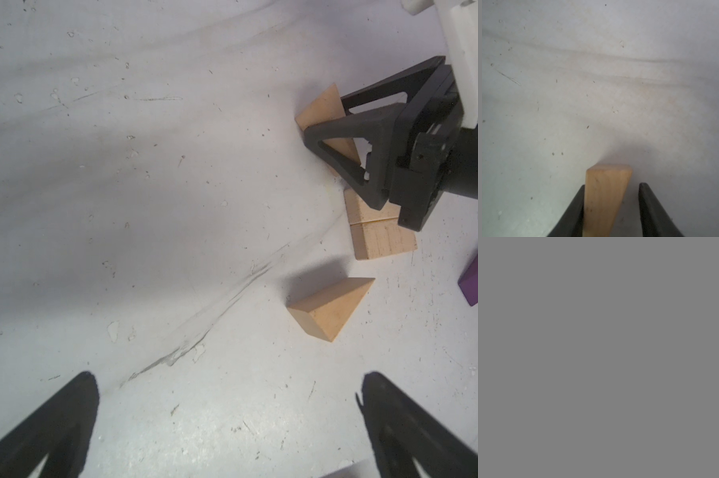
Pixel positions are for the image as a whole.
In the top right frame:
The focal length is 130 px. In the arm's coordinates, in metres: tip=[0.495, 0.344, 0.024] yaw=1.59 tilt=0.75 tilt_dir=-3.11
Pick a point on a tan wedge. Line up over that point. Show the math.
Tan wedge: at (606, 195)
Where the gripper would land: (614, 192)
Error right in the image ≈ -0.004 m
Error up in the image ≈ 0.004 m
Image right, in the arm's axes = (cos(yaw), sin(yaw)) = (cos(1.59), sin(1.59)) = (-0.019, 1.000)
Image up, in the arm's axes = (-sin(yaw), cos(yaw)) = (-1.000, -0.019)
Move = error right × image right + error up × image up = -0.004 × (-0.019, 1.000) + 0.004 × (-1.000, -0.019) = (-0.004, -0.004) m
New position = tip + move = (0.495, 0.344) + (-0.004, -0.004) = (0.491, 0.340) m
Distance to move = √((-0.004)² + (-0.004)²) = 0.006 m
Already lined up (within 0.02 m)? 0.006 < 0.02, so yes
